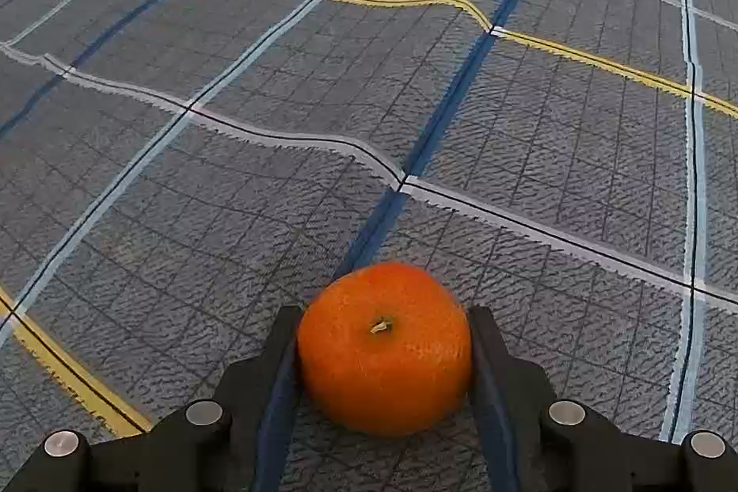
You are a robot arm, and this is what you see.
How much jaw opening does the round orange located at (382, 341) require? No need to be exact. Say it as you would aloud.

four centimetres

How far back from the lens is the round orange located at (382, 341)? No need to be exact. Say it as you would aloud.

ten centimetres

